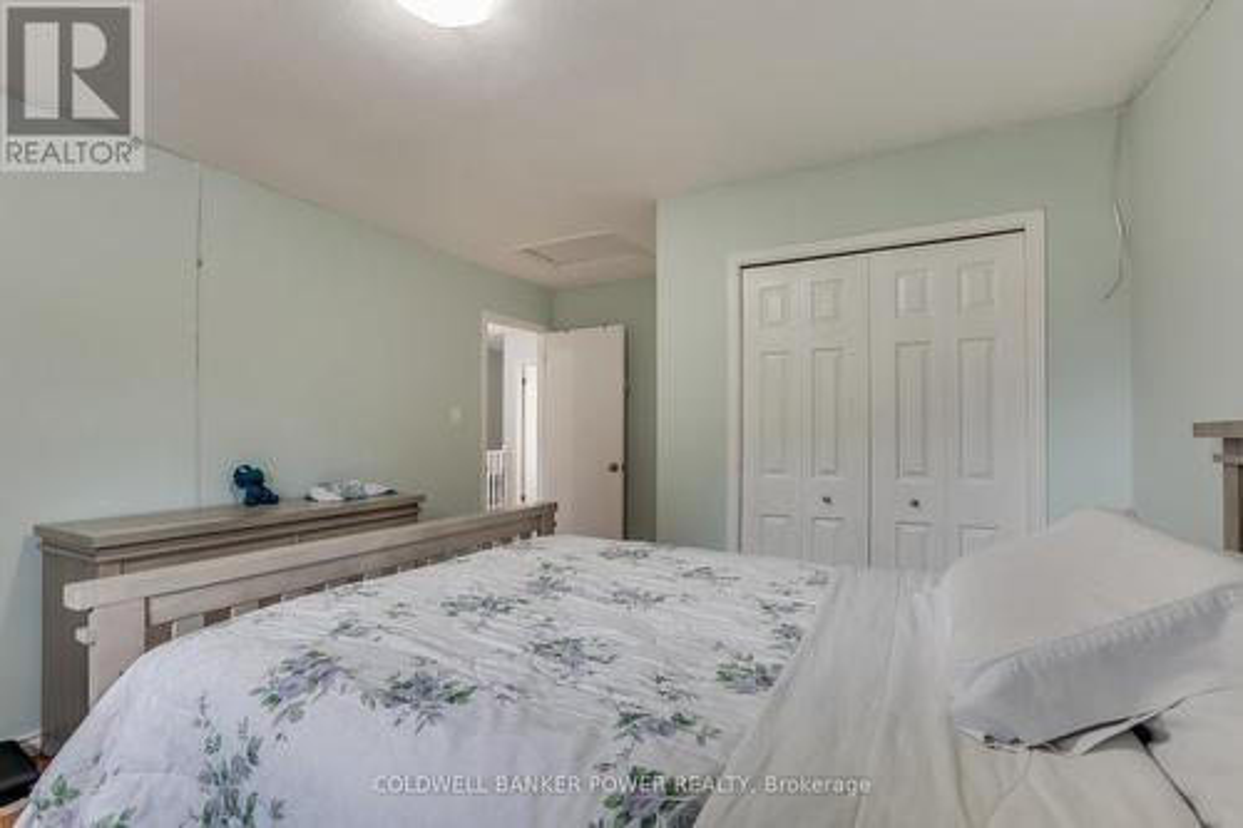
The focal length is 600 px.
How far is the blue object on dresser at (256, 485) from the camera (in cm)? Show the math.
Edges: (236, 467), (278, 502)
Real span: about 25.6 cm
Span in pixels = sqrt((278 - 236)^2 + (502 - 467)^2) = 55 px
Distance from the camera = focal length * real span / span in pixels = 600 * 25.6 / 55 = 279.3 cm
